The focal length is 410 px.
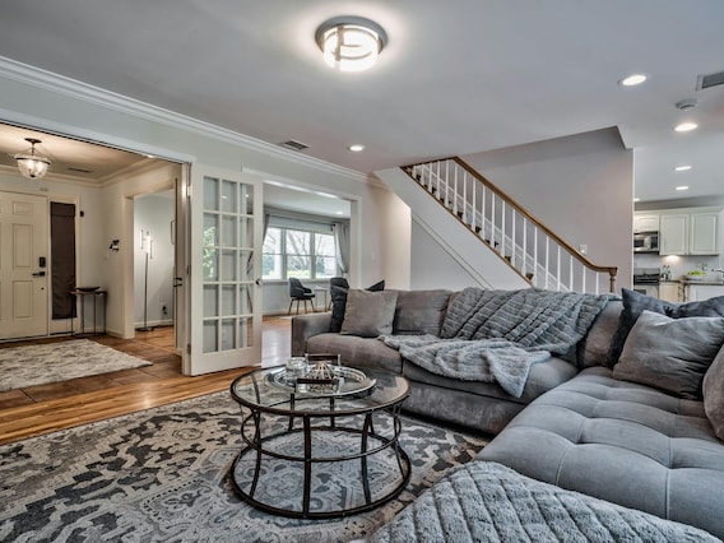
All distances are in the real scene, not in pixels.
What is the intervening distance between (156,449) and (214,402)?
2.71 ft

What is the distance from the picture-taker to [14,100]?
277cm

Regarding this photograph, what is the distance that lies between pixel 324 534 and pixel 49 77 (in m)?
3.45

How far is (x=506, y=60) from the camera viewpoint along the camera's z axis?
268 centimetres

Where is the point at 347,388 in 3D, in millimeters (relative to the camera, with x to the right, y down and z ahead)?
(-71, 557, 1943)

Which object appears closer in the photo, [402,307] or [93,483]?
[93,483]

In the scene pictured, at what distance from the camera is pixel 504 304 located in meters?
3.06

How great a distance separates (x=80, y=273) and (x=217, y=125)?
13.0 feet

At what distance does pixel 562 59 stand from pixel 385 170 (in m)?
3.11

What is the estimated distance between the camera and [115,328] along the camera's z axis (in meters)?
6.06

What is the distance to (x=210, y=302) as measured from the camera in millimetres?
4079

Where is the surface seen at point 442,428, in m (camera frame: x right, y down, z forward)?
(0.50, 0.98, 2.55)

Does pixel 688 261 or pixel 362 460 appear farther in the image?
pixel 688 261

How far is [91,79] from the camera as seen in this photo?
9.67 ft

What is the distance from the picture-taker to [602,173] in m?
5.00

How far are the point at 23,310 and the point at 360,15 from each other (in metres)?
6.22

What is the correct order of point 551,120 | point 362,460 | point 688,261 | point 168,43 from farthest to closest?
point 688,261 → point 551,120 → point 168,43 → point 362,460

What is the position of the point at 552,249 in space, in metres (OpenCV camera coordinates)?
(2.28, -0.27, 4.94)

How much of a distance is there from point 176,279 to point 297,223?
18.0 ft

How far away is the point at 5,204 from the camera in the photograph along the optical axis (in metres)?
5.53

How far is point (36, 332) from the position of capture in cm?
576

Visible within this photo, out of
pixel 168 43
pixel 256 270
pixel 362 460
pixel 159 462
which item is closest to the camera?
pixel 362 460

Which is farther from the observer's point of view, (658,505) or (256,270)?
(256,270)
